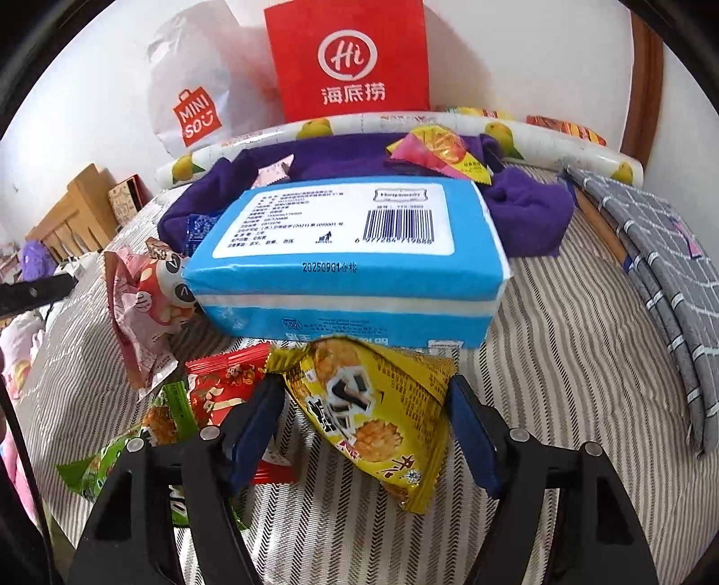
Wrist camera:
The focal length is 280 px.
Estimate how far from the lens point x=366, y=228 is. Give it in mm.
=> 119
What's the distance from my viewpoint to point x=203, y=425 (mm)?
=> 100
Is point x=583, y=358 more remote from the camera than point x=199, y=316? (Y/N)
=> N
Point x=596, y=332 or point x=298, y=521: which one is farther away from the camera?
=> point x=596, y=332
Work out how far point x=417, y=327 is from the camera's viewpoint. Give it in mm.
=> 129
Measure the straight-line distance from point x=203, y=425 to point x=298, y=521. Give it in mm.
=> 59
